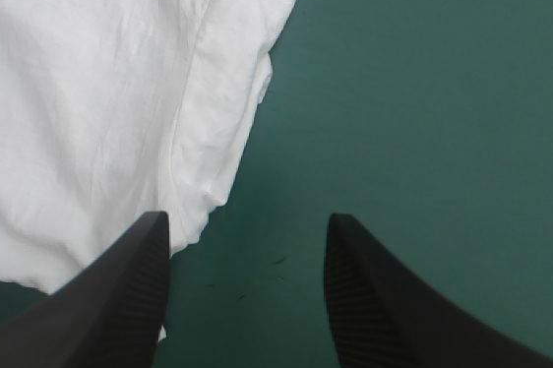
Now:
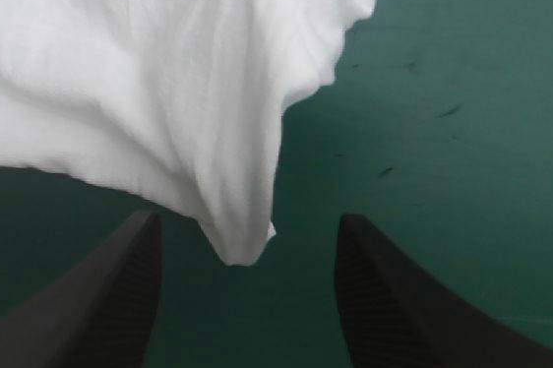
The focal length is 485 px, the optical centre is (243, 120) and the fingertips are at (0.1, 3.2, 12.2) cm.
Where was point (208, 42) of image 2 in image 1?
[132, 215]
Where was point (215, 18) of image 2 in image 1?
[137, 202]
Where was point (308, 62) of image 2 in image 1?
[181, 231]
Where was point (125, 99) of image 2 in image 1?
[81, 243]
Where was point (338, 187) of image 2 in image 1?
[211, 306]
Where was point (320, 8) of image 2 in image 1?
[192, 201]
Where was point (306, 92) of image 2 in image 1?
[181, 247]
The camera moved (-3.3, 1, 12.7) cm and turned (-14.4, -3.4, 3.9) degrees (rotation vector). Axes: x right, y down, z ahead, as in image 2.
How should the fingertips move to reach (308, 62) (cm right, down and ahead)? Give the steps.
Same point in image 1: (181, 231)
Lens distortion: small
With the camera's turn undone = (181, 231) rotated by (14.4, 3.4, -3.9) degrees = (215, 110)
Shift in x = 215 - 308 = -93 px
Pixels from centre = 215 - 243 = -28 px
Depth = (focal length · move right - pixels from centre · move ahead) / shift = (485 · (-3.3) - (-28) · 12.7) / (-93) = (-1600.5 - (-355.6)) / (-93) = -1244.9 / (-93) = 13.4 cm
Right of the camera = (x - centre x) · depth / focal length = (308 - 243) · 13.4 / 485 = 1.8 cm
Down from the camera = (y - centre y) · depth / focal length = (62 - 120) · 13.4 / 485 = -1.6 cm
From the fingertips = (right, down, depth) - fingertips = (1.8, -1.6, 13.4) - (0.1, 3.2, 12.2) = (1.7, -4.8, 1.2) cm
Between the fingers? no
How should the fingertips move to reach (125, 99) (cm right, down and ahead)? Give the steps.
Same point in image 1: (81, 243)
Lens distortion: small, but the parallax is too slight for a reliable depth
Estimated depth ≈ 17.2 cm
Right of the camera = (x - centre x) · depth / focal length = (125 - 243) · 17.2 / 485 = -4.2 cm
Down from the camera = (y - centre y) · depth / focal length = (99 - 120) · 17.2 / 485 = -0.7 cm
From the fingertips = (right, down, depth) - fingertips = (-4.2, -0.7, 17.2) - (0.1, 3.2, 12.2) = (-4.3, -3.9, 5.0) cm
Between the fingers? no
